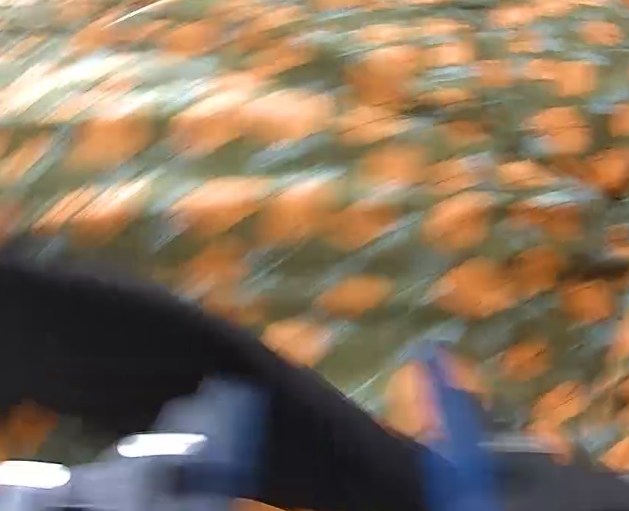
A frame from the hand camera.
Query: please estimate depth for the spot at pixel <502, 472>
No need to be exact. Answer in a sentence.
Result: That's 0.07 meters.
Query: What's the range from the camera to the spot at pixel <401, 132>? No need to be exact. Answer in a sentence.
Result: Its depth is about 0.32 meters.
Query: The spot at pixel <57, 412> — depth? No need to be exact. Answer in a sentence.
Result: Its depth is about 0.20 meters.
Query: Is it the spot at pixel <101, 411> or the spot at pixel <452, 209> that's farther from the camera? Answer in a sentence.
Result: It's the spot at pixel <452, 209>.
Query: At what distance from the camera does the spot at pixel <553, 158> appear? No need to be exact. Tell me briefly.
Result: About 0.34 meters from the camera.
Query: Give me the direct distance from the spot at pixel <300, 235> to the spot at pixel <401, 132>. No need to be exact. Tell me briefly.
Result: approx 0.12 meters
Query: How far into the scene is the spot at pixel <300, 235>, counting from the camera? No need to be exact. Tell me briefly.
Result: Approximately 0.26 meters.
